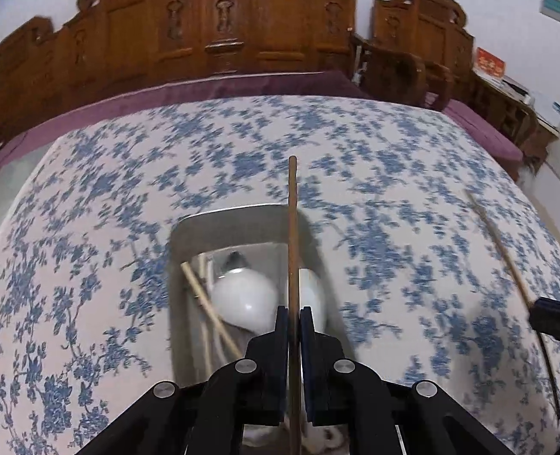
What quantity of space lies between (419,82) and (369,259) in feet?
2.204

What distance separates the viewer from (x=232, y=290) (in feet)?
0.670

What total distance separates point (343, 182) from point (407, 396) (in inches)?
12.48

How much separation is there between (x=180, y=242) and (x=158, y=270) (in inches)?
2.08

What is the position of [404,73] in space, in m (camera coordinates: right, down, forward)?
(0.391, -0.514, 0.684)

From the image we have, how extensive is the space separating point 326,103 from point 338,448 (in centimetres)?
60.5

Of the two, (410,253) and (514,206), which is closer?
(410,253)

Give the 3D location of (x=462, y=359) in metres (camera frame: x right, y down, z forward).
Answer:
(0.183, 0.129, 0.193)

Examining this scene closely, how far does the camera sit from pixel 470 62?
40.77 inches

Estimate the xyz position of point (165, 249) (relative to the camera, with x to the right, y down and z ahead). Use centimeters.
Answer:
(-12.4, 2.2, 26.6)

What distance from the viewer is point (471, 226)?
31.6cm

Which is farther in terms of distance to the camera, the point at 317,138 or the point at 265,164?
the point at 317,138

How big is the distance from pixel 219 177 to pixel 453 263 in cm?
32.3

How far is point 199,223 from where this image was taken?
23.3 centimetres

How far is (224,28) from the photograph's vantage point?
0.887m

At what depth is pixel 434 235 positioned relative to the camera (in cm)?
30.0

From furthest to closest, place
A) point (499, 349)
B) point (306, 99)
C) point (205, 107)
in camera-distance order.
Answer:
point (306, 99), point (205, 107), point (499, 349)

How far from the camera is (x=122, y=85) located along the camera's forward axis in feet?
3.015

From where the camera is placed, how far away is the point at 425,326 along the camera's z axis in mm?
219

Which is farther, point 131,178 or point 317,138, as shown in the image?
point 317,138

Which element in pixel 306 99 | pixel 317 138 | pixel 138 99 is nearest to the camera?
pixel 317 138

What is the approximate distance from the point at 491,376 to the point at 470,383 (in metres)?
0.035

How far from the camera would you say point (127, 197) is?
12.60 inches
